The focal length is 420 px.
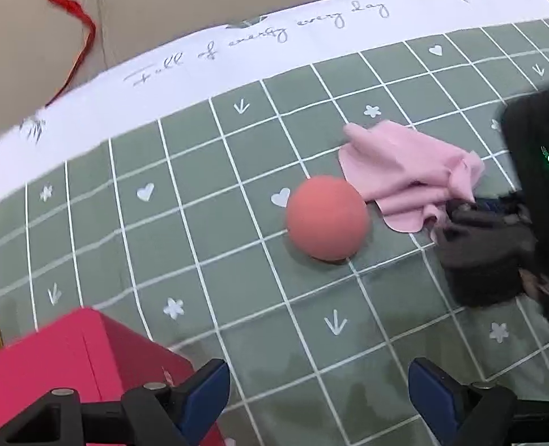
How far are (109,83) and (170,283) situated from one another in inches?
9.50

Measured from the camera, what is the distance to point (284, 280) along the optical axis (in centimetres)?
27.8

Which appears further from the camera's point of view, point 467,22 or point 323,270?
point 467,22

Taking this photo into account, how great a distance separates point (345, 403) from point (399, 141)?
0.630ft

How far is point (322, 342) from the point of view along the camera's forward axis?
25.6 cm

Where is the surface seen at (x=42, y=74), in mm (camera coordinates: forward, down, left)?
(451, -191, 294)

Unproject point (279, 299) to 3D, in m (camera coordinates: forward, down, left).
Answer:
(0.273, 0.050, -0.003)

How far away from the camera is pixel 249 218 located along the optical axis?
303 mm

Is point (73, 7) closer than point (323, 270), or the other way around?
point (323, 270)

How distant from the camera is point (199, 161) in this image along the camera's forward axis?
334 mm

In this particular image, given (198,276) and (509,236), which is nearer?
(509,236)

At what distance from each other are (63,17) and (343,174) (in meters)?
0.478

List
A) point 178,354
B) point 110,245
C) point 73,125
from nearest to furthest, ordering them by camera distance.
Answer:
point 178,354, point 110,245, point 73,125

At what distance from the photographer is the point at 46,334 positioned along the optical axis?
15.3 cm

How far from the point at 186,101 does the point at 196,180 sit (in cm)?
9.0

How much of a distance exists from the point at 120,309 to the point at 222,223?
0.319 feet

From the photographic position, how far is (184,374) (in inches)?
9.14

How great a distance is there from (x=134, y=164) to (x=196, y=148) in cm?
5.6

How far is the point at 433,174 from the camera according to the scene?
11.03 inches

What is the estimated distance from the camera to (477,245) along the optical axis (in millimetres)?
160

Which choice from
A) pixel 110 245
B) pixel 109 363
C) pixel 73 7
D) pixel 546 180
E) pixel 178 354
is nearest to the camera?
pixel 546 180

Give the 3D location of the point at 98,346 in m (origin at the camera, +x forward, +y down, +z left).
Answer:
(0.149, 0.046, 0.069)

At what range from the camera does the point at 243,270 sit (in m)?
0.285
